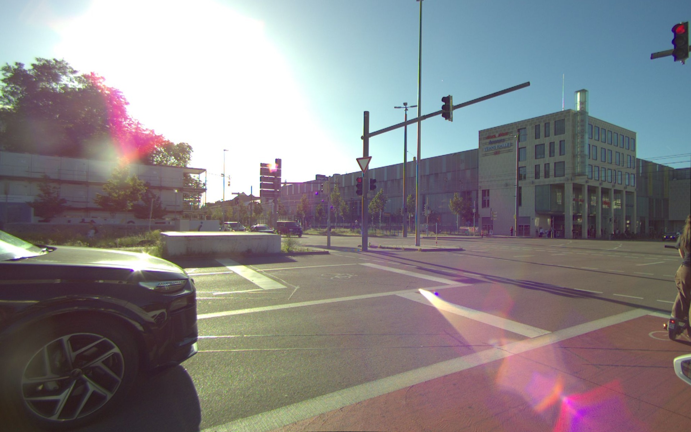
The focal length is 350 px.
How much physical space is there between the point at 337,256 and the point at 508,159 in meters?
65.2

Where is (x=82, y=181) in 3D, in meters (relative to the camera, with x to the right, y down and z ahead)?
(-30.25, -4.00, 40.34)

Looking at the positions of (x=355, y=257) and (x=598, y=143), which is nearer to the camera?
(x=355, y=257)

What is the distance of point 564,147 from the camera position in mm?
60480

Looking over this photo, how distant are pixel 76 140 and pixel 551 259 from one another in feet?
176

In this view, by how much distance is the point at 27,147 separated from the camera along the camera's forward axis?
146ft

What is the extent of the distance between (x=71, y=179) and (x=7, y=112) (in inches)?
817

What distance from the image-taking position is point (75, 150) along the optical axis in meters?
45.7

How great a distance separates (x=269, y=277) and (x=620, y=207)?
84.3 metres

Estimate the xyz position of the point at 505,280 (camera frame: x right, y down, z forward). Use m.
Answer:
(3.86, 1.46, 8.71)

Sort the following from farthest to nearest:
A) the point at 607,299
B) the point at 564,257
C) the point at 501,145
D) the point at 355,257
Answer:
the point at 501,145 > the point at 564,257 > the point at 355,257 > the point at 607,299

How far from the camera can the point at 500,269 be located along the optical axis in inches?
409

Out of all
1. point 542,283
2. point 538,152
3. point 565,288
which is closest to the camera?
point 565,288

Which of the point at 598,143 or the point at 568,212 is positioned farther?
the point at 598,143

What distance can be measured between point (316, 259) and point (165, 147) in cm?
6173

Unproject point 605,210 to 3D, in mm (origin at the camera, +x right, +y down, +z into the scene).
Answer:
(49759, -1527, 68442)

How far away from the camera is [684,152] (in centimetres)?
2635

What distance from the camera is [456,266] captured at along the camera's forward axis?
432 inches

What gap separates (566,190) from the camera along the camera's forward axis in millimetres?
60127

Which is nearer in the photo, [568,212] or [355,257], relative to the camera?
[355,257]

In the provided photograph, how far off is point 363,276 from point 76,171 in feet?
147

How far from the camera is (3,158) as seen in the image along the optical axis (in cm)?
3675

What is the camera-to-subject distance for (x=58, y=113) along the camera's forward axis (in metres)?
45.3
